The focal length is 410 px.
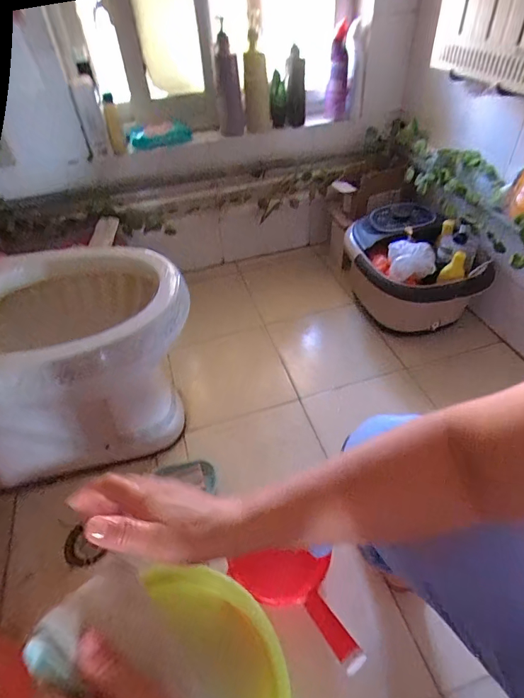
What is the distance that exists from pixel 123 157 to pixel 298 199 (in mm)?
551

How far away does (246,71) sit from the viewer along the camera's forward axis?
125.6 centimetres

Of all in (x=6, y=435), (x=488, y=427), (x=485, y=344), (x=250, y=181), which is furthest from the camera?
(x=250, y=181)

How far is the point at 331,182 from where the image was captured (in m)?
1.277

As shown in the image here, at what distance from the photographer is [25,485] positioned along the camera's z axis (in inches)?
34.36

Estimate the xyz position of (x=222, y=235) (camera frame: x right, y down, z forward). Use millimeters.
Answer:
(-140, -406, 1447)

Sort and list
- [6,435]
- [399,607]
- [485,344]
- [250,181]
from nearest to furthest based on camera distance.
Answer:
[399,607] → [6,435] → [485,344] → [250,181]

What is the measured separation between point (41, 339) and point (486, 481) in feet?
2.898

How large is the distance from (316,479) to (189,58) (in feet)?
4.078

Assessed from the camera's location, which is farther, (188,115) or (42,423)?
(188,115)

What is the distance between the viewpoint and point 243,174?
3.968ft

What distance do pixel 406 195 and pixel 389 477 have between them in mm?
1004

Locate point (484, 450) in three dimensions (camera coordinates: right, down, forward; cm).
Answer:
(16.2, 7.4, 29.5)

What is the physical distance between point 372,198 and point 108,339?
0.991m

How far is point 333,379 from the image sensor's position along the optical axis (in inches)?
41.81

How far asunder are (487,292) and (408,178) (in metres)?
0.421

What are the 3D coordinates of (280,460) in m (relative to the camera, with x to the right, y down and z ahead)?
(0.043, 0.258, 0.936)

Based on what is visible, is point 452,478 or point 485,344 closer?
point 452,478

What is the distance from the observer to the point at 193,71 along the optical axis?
1220 millimetres

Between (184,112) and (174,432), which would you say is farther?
(184,112)

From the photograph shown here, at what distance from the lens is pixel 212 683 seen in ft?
1.806

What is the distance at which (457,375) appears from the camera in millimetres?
1072

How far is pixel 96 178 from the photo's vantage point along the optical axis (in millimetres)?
1174
